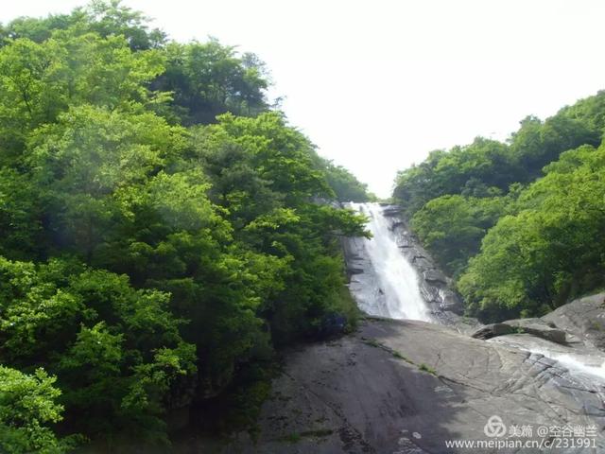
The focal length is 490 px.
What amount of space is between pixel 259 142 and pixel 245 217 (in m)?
5.40

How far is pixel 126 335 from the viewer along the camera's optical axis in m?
11.8

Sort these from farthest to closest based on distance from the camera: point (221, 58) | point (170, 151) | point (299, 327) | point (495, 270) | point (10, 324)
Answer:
point (221, 58)
point (495, 270)
point (299, 327)
point (170, 151)
point (10, 324)

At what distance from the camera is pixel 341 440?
15711 mm

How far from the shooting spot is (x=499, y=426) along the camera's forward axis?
52.6 feet

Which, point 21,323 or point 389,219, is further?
point 389,219

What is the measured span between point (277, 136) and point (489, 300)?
20486 mm

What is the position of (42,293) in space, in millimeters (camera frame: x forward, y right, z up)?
(10234, -5448, -1394)

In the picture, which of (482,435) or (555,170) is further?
(555,170)

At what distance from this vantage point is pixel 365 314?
29.8m

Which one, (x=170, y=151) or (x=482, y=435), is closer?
(x=482, y=435)

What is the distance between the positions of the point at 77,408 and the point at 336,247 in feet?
78.1

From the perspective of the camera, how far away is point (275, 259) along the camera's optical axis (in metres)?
18.7

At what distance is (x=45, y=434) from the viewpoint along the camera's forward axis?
7309 mm

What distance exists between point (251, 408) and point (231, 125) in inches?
581

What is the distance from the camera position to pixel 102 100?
18.1 meters

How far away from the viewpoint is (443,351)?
21.7m

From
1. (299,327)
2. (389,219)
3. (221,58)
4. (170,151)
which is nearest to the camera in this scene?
(170,151)

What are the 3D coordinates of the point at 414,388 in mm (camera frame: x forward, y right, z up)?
(18500, 4236, -6095)

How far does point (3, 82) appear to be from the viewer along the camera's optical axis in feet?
53.1

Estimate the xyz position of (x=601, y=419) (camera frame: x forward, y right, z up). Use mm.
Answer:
(16406, 10034, -6451)

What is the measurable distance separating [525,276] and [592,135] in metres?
33.1

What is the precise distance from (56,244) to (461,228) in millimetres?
39020
